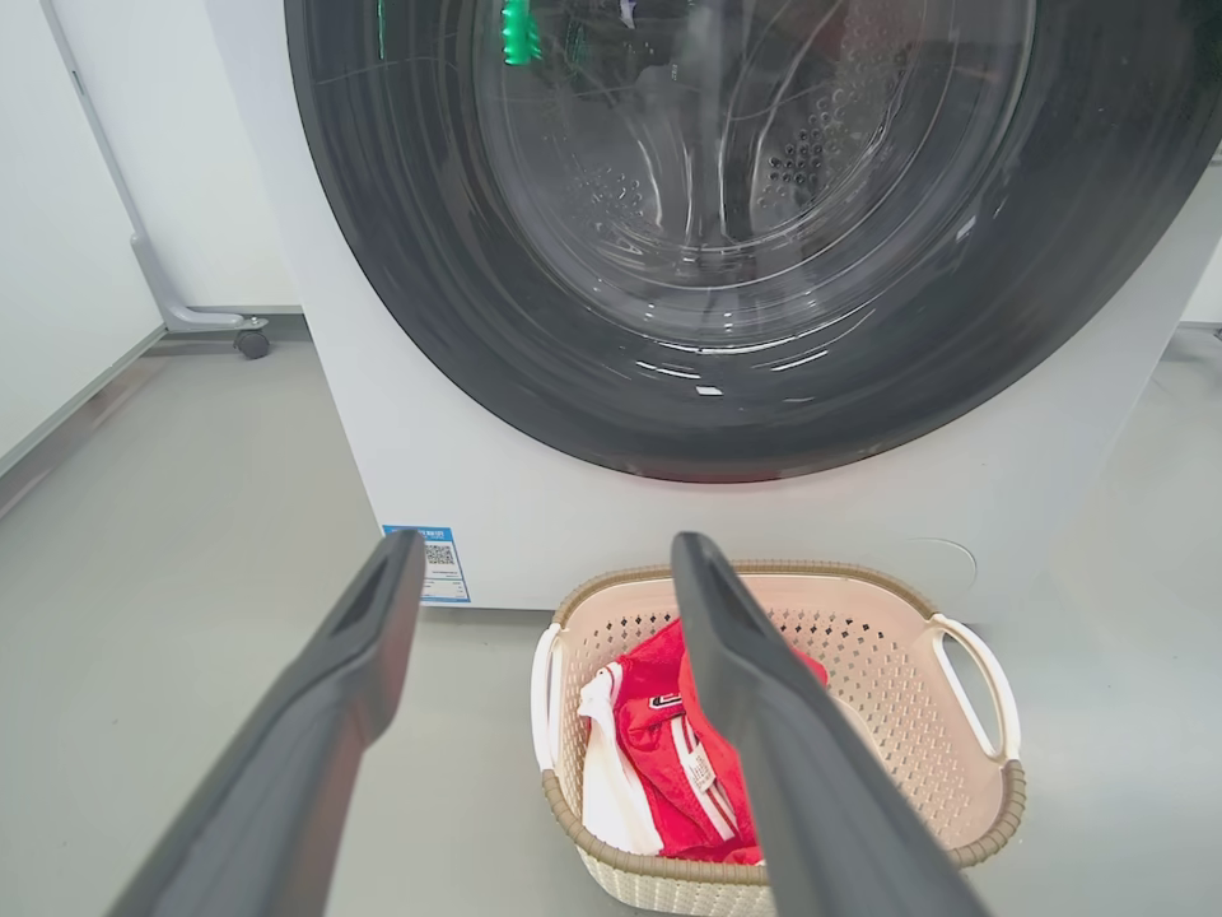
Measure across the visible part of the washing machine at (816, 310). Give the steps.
Real size ≈ 56.5 cm
Opposite edges: (306, 310), (1180, 310)
Size in pixels = 1180 − 306 = 874 px
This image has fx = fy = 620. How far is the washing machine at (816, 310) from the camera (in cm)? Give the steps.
Depth = focal length × real size / size in pixels = 620 × 56.5 / 874 = 40.1 cm
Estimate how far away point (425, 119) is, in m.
0.346
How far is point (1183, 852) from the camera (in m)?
0.429
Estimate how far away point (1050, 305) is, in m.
0.332
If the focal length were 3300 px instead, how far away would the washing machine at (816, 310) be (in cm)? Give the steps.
Depth = focal length × real size / size in pixels = 3300 × 56.5 / 874 = 213.3 cm
